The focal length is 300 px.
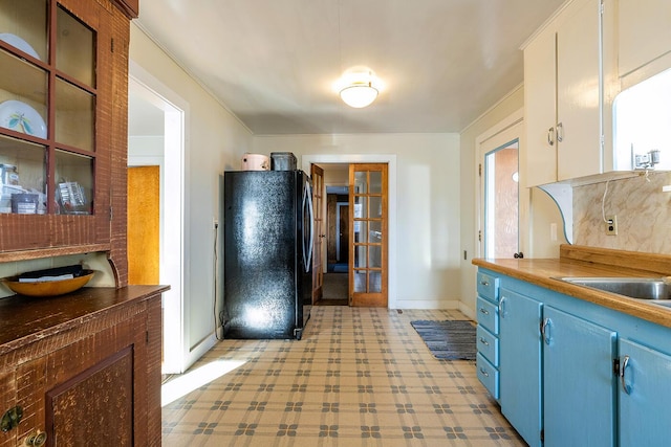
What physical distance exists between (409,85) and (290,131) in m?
1.83

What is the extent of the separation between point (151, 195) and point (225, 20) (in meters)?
2.88

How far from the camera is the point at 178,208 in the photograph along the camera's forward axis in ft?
7.67

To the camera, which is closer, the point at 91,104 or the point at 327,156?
the point at 91,104

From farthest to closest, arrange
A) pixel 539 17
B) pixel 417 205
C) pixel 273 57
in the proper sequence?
pixel 417 205 → pixel 273 57 → pixel 539 17

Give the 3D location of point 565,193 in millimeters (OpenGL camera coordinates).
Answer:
(1514, 200, -1995)

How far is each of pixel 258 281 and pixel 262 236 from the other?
0.45 meters

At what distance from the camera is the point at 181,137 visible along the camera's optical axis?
92.8 inches

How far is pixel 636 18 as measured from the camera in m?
1.25

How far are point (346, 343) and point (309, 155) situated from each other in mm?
2456

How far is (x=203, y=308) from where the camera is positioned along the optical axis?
274 cm

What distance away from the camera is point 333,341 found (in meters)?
3.01

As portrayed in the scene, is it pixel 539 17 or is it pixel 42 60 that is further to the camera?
pixel 539 17

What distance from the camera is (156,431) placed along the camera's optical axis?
123 cm

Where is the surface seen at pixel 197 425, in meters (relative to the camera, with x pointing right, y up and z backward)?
(-0.81, -1.19, -1.78)

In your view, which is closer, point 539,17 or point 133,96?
point 539,17

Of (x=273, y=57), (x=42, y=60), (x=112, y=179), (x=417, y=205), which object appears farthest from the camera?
(x=417, y=205)

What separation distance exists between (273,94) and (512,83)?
83.2 inches

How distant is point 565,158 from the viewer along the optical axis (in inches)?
65.5

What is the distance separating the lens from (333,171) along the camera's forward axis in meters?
6.68

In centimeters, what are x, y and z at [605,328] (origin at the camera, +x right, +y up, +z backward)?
(93, -36, -105)

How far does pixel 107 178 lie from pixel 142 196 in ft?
10.5

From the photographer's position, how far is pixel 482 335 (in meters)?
2.00
